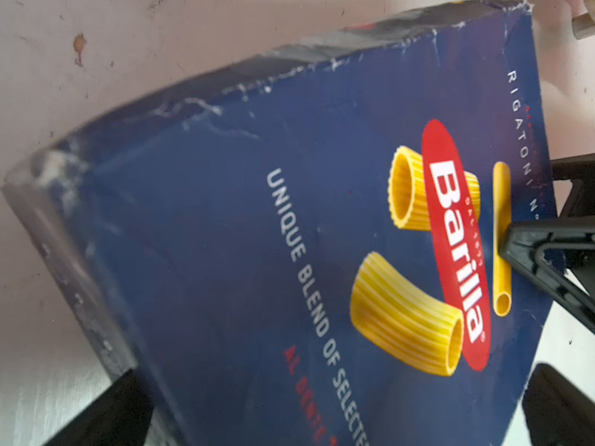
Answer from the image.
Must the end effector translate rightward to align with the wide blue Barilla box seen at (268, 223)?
No

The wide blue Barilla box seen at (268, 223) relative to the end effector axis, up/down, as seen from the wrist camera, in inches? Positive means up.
1.8

